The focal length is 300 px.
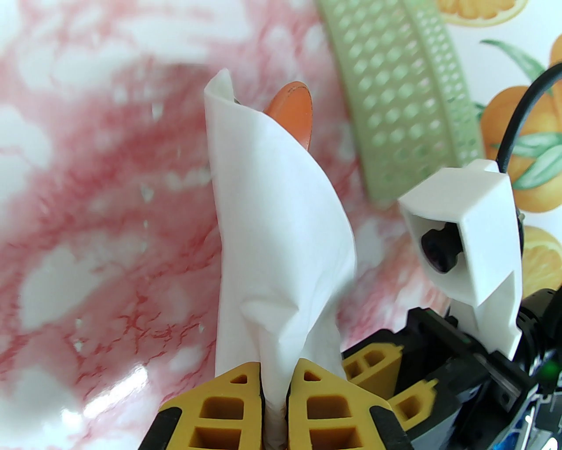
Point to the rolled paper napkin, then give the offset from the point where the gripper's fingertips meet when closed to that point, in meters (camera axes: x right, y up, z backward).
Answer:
(282, 227), offset (0.007, 0.045, 0.015)

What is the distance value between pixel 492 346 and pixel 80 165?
194 millimetres

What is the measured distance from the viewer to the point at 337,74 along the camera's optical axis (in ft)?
0.701

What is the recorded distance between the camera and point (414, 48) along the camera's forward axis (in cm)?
15.6

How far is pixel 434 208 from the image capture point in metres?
0.086

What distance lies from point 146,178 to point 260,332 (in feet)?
0.260

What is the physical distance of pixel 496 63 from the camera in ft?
1.272

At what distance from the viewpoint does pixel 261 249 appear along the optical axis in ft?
0.257

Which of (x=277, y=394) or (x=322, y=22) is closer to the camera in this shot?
(x=277, y=394)

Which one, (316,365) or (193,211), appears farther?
(193,211)

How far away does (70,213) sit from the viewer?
9.2 cm

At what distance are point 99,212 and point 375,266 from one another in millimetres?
207

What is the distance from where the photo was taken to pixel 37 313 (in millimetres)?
79

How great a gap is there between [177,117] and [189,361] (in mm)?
112

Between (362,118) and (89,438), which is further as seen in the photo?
(362,118)

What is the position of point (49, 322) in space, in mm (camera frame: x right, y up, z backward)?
(-85, -37, -82)

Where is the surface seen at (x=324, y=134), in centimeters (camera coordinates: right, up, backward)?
(3.5, 6.3, -19.5)

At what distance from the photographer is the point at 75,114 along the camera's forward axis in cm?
9.1
